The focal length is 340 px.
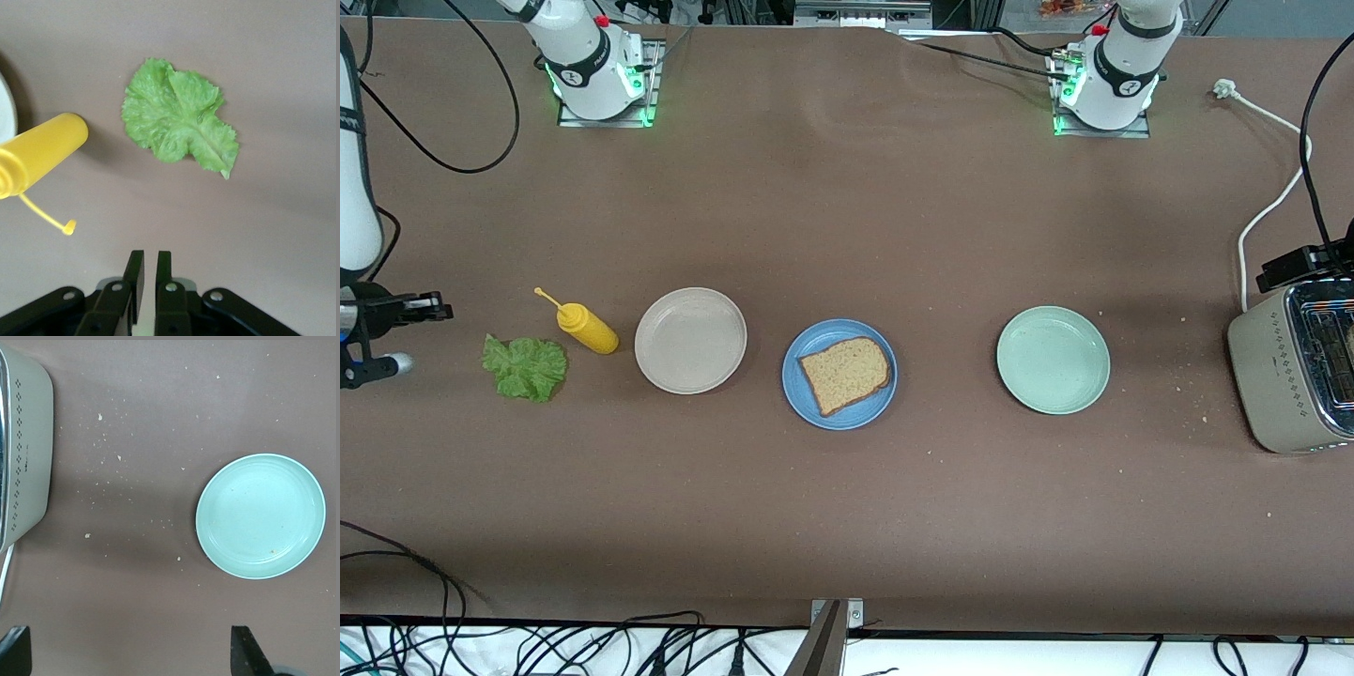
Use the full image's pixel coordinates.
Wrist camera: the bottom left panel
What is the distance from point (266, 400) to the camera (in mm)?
502

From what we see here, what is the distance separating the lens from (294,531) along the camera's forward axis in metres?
0.546

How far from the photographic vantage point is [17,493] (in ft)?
1.221

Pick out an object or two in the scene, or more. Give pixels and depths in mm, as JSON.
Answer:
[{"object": "pale green plate", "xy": [261, 515], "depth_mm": 538}, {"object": "toaster", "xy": [20, 432], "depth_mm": 356}]

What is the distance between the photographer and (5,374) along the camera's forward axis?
31.5 cm

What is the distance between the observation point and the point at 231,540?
54.4cm

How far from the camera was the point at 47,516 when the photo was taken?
526 mm

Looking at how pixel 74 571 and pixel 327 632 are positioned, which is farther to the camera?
pixel 327 632

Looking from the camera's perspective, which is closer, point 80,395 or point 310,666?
point 80,395

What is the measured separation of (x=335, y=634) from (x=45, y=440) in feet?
1.879

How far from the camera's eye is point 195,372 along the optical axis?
0.488m

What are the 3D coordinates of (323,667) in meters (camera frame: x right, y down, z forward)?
(0.277, 0.285, 0.616)

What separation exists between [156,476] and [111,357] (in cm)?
18.3

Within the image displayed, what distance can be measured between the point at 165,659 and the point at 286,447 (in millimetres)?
411

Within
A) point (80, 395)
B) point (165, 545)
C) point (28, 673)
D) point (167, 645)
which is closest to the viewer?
point (28, 673)

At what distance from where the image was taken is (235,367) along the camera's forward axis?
0.489 meters

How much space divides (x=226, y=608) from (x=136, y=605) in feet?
0.500

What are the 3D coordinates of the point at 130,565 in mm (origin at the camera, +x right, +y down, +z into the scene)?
(-61, 95, 553)
